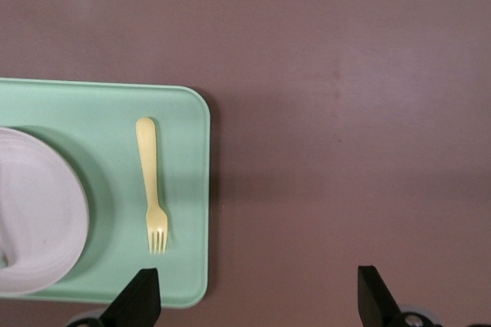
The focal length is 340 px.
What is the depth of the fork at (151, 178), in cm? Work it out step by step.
Real span: about 16.3 cm
Edge pixels: (145, 117), (160, 253)
Span in the image = sqrt((160 - 145)^2 + (253 - 117)^2) = 137 px
Depth = focal length * real span / span in the image = 340 * 16.3 / 137 = 40.5 cm
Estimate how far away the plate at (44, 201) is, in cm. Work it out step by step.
Real span: about 17.5 cm
Edge pixels: (44, 142), (44, 288)
Span in the image = 288 - 142 = 146 px
Depth = focal length * real span / span in the image = 340 * 17.5 / 146 = 40.8 cm
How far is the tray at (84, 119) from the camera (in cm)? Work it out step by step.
Real span: about 26.6 cm
Edge pixels: (102, 302), (105, 83)
Span in the image = sqrt((105 - 102)^2 + (302 - 83)^2) = 219 px
Depth = focal length * real span / span in the image = 340 * 26.6 / 219 = 41.3 cm
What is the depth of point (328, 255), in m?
0.404
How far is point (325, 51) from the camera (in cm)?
36.8
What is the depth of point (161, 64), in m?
0.373
